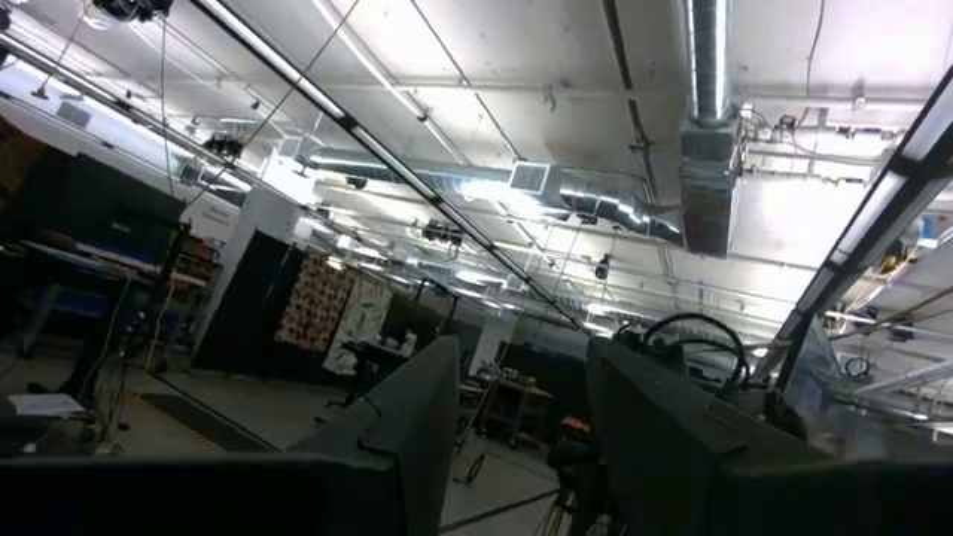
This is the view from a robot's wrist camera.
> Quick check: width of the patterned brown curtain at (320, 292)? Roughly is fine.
~23 inches
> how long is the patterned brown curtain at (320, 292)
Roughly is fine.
~38 inches
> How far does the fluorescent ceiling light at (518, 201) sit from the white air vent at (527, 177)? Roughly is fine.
~9 inches
